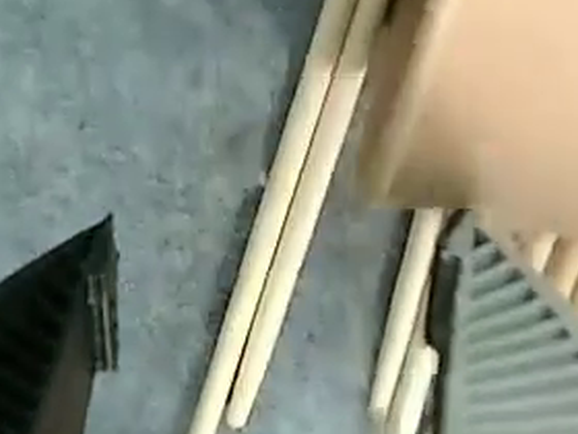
> Where along the depth axis is the spot at pixel (331, 50), counting from the camera? Give it in m. Round it.
~0.17 m
> What is the depth value of the chopsticks @ (333, 87)? Give it in m. Round it.
~0.17 m
> please estimate depth for the spot at pixel (226, 201)
Give it in m. Round it.
~0.19 m
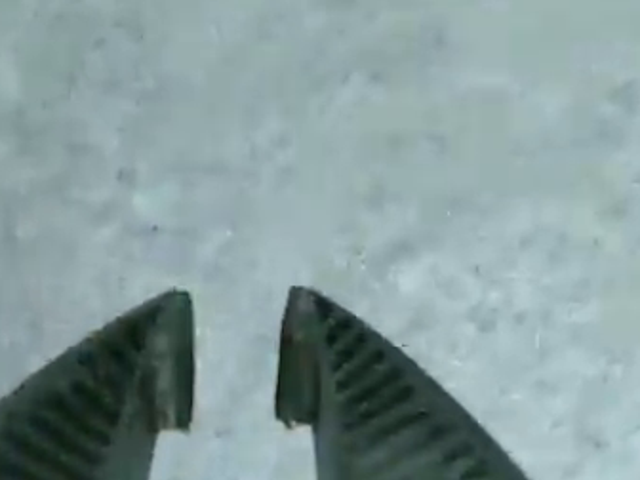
> Where along the depth axis is the spot at pixel (578, 471), counting from the camera? Give it in m. Round it.
~0.32 m
> What is the depth value of the spot at pixel (67, 178)? Give it in m. Round it.
~0.27 m
> please estimate depth for the spot at pixel (172, 157)
Give it in m. Round it.
~0.27 m
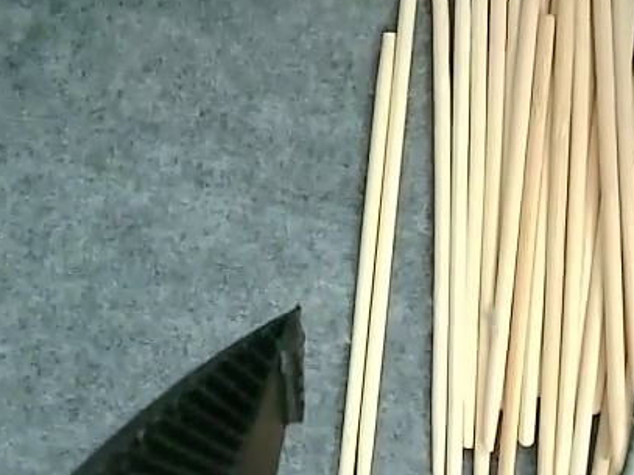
> Where along the depth axis is the spot at pixel (463, 288), counting from the camera? Give it in m. Round it.
~0.24 m
> What is the depth value of the spot at pixel (237, 379)? Give it in m. Round it.
~0.11 m
> please estimate depth for the wooden chopsticks @ (545, 197)
Give it in m. Round it.
~0.24 m
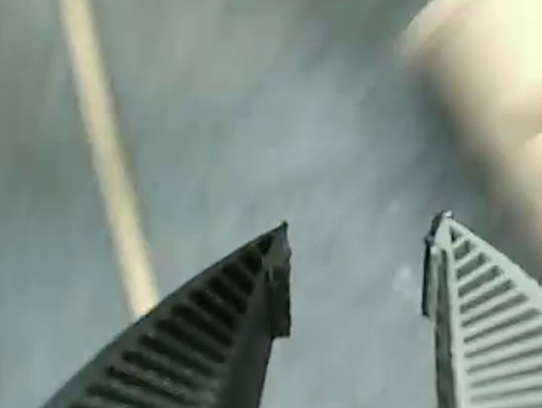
> Where along the depth axis is the single wooden chopstick @ (98, 112), counting from the camera? Give it in m. Round it.
~0.24 m
> What is the depth value of the spot at pixel (81, 184)? Give it in m. Round it.
~0.24 m
> please estimate depth for the spot at pixel (506, 235)
Give it in m. Round it.
~0.22 m
